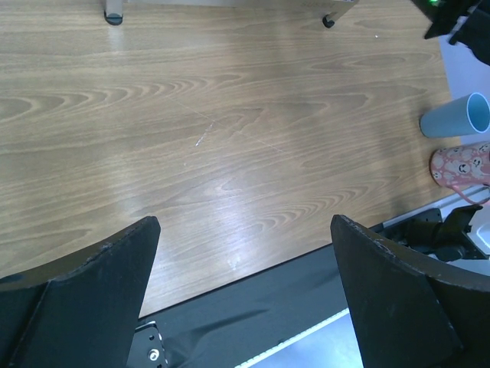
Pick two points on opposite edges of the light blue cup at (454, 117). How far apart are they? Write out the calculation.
Actual span ≈ 7.0 cm
Endpoints: (452, 101), (457, 136)
Span in the image = √((457 - 452)² + (136 - 101)²) = 35 px
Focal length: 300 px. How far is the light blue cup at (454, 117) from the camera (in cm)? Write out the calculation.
Depth = focal length · actual span / span in the image = 300 · 7.0 / 35 = 60.0 cm
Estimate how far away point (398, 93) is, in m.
0.638
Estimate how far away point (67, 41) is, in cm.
38.3
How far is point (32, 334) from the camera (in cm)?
6.3
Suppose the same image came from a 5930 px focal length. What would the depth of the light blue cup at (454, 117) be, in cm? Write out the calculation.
Depth = focal length · actual span / span in the image = 5930 · 7.0 / 35 = 1186.0 cm
